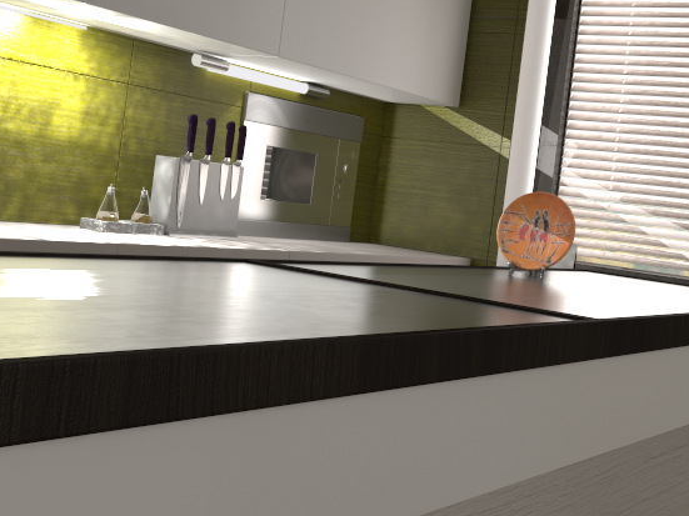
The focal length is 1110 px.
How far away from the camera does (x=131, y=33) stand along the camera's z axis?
3070 millimetres

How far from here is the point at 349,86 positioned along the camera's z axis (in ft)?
12.5

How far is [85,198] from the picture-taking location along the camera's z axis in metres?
3.12

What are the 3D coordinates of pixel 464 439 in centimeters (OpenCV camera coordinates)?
(13, 20, 124)

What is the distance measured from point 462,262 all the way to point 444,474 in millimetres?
2768

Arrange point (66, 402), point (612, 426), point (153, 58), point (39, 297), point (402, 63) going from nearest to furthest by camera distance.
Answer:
point (66, 402) < point (39, 297) < point (612, 426) < point (153, 58) < point (402, 63)

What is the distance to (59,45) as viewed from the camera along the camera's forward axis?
9.76ft

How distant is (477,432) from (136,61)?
7.26ft

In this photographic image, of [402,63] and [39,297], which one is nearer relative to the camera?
[39,297]

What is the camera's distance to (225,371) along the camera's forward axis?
35.0 inches

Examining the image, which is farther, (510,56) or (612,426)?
(510,56)

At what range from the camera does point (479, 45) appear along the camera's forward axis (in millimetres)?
4020

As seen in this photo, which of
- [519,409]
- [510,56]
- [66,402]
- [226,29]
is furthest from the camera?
[510,56]

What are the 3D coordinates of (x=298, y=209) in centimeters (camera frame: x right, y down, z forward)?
(-16, -17, 388)

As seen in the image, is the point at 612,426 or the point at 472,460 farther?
the point at 612,426

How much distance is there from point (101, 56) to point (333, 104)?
1.09 meters

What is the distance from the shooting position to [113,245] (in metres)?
2.60

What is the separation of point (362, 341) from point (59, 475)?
0.35 m

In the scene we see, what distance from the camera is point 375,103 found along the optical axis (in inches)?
165

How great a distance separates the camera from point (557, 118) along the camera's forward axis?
401 cm

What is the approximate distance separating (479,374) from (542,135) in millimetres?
2917

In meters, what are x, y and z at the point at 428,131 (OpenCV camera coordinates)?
(0.32, -0.47, 4.14)

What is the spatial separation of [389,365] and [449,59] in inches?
118
